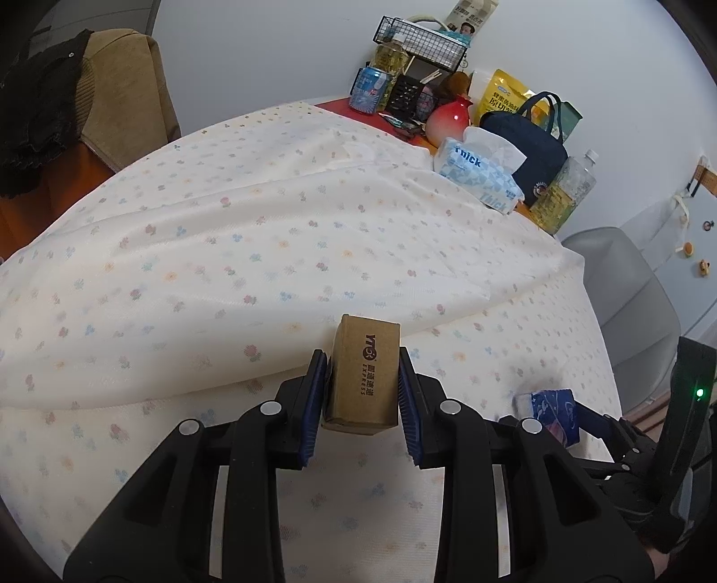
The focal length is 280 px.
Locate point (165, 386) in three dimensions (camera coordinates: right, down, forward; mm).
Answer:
(-90, 46, 99)

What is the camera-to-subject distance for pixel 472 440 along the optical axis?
61 mm

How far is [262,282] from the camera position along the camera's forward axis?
0.533 feet

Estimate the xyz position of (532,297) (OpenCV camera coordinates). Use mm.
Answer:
(209, 12, 284)

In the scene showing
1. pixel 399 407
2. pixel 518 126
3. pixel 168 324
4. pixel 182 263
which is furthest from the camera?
pixel 518 126

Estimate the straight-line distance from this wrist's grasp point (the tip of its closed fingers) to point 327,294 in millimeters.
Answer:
56

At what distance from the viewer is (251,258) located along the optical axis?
170mm

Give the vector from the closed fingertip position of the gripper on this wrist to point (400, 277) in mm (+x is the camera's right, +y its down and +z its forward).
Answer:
(33, -42, 81)

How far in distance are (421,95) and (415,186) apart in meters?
0.57

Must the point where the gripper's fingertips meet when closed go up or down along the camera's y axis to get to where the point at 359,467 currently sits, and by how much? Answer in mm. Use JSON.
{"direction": "down", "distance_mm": 54}

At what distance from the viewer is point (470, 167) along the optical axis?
0.36m

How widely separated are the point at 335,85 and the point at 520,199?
722mm

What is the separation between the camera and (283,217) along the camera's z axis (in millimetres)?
204

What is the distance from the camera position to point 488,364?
19.0 centimetres

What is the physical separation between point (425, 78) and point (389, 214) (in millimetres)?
615

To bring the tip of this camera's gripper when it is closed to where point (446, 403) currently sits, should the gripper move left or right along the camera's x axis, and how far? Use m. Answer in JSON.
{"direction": "right", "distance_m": 0.027}

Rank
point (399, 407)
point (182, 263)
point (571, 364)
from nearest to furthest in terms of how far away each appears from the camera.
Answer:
point (399, 407)
point (182, 263)
point (571, 364)

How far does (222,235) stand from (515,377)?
0.811ft

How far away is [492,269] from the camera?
0.27 meters

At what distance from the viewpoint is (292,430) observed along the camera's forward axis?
7.0 centimetres

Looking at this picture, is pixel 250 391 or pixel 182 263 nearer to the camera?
pixel 250 391

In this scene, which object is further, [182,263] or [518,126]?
[518,126]

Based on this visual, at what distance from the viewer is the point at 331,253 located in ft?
0.66

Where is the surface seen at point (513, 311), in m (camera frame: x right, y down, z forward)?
(0.158, 0.025, 0.248)

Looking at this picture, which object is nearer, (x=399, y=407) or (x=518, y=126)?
(x=399, y=407)

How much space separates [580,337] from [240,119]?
1.830 ft

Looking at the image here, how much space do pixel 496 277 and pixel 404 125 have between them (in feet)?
1.62
